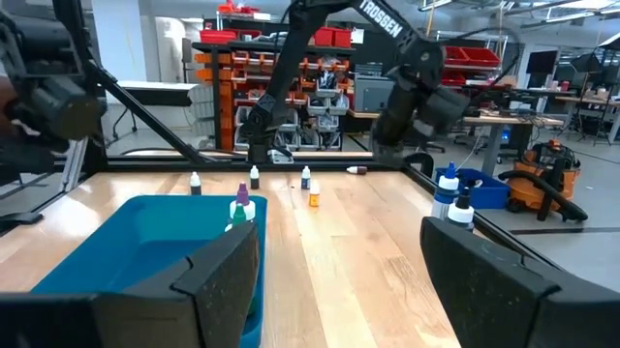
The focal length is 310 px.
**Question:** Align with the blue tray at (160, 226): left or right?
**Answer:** Left.

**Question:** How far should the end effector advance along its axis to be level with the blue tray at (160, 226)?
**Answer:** 0.290 meters.

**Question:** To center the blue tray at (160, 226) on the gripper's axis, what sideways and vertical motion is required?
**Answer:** 0.224 meters left, 0.166 meters down.

